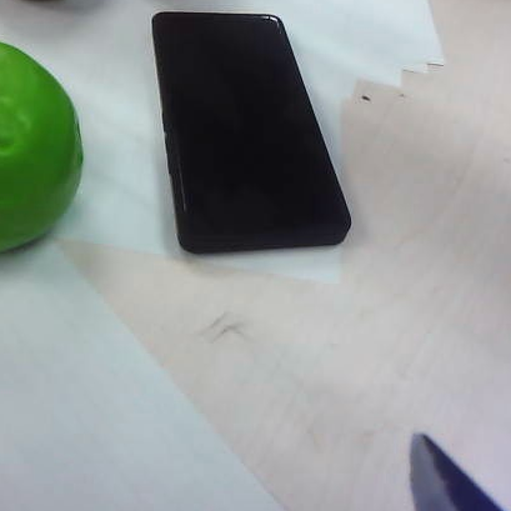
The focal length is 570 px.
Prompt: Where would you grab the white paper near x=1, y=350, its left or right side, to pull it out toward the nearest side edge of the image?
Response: Left

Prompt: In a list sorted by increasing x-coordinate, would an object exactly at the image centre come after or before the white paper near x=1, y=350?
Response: After

